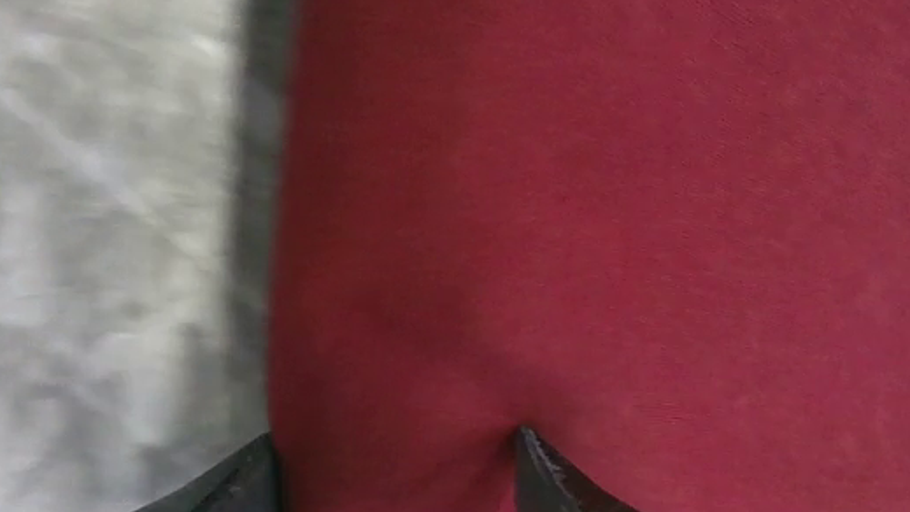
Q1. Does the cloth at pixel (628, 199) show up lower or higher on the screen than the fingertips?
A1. higher

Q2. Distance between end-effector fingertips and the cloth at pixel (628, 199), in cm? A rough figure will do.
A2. 7 cm

